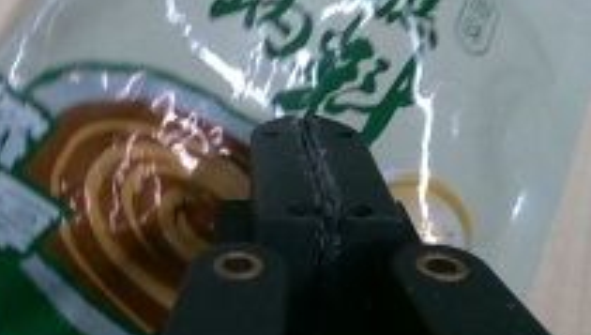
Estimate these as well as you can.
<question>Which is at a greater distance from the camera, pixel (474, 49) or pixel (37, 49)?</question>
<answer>From the camera's viewpoint, the farther of pixel (474, 49) and pixel (37, 49) is pixel (474, 49).</answer>
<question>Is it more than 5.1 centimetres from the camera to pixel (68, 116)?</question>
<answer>yes</answer>
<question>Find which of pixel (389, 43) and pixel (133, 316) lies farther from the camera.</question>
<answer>Of pixel (389, 43) and pixel (133, 316), the camera is farther from pixel (389, 43).</answer>
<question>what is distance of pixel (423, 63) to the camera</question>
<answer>Measured from the camera, pixel (423, 63) is 13.4 centimetres away.</answer>
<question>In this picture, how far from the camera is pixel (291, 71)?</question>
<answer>From the viewpoint of this photo, pixel (291, 71) is 11.7 centimetres away.</answer>
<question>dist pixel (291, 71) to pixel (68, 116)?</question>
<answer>From pixel (291, 71) to pixel (68, 116) it is 4.2 centimetres.</answer>
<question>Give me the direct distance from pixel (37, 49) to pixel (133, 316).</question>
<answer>The distance separating pixel (37, 49) and pixel (133, 316) is roughly 5.4 centimetres.</answer>
